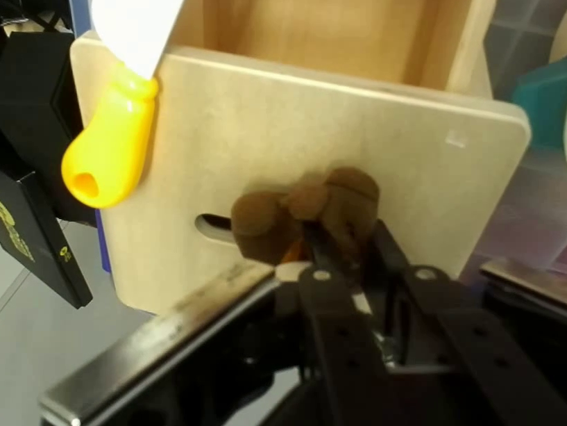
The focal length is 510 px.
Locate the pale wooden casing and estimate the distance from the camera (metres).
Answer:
(419, 154), 0.162 metres

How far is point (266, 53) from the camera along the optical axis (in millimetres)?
261

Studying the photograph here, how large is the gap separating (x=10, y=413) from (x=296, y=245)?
48.60 inches

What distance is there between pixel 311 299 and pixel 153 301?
0.16 meters

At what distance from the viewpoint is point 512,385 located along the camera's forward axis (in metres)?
0.08

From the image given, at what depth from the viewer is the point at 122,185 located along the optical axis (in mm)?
178

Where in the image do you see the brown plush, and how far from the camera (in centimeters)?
(301, 204), 16.5 centimeters

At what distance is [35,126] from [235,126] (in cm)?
31.8

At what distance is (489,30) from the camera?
0.24 m

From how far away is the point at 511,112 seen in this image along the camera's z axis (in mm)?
150

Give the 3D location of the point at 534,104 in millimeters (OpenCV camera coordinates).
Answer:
(98, -43, 203)

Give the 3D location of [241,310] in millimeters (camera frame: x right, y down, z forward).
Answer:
(-9, 22, 113)

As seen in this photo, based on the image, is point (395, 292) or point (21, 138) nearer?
point (395, 292)

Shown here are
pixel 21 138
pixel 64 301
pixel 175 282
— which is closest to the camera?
pixel 175 282

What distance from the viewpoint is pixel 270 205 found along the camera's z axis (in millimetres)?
175

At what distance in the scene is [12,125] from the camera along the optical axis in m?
0.42

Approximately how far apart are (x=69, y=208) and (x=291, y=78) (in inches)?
18.13

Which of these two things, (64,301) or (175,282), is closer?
(175,282)

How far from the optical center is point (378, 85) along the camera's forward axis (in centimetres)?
15.5
